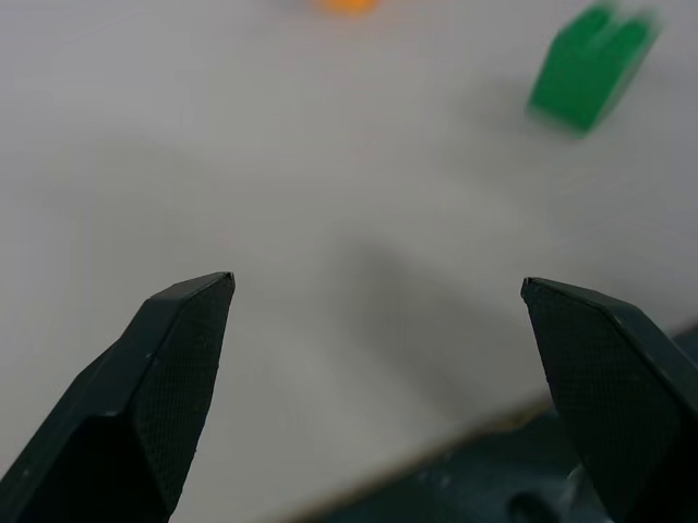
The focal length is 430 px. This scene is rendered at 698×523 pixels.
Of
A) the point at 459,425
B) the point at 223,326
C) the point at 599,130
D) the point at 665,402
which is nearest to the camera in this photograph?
the point at 665,402

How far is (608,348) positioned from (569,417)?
1.8 cm

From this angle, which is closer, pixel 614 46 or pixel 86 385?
pixel 86 385

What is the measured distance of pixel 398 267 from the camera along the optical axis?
0.16 m

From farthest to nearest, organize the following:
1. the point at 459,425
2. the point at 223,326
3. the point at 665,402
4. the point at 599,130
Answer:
1. the point at 599,130
2. the point at 459,425
3. the point at 223,326
4. the point at 665,402

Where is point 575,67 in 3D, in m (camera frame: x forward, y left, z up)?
(0.184, -0.098, 0.085)

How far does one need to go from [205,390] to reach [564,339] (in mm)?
70

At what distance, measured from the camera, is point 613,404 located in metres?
0.07

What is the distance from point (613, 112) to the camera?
0.660ft

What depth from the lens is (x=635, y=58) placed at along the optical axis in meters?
0.18

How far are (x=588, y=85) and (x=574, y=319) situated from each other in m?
0.15

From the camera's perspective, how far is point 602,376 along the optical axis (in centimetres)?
7.0

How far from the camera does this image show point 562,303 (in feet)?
0.28

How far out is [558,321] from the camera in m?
0.09

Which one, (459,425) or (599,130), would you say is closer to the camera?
(459,425)

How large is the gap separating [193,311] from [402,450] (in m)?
0.09

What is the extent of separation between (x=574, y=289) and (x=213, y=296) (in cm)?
7.6

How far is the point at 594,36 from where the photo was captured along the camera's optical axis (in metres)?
0.18

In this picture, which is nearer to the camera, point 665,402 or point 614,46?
point 665,402

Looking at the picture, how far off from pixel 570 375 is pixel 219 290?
7.2 centimetres

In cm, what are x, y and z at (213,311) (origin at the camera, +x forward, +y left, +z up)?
(8.8, 2.8, -1.0)

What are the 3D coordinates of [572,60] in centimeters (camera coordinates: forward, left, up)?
(18.3, -9.6, 8.7)

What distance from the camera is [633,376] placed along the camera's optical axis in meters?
0.06
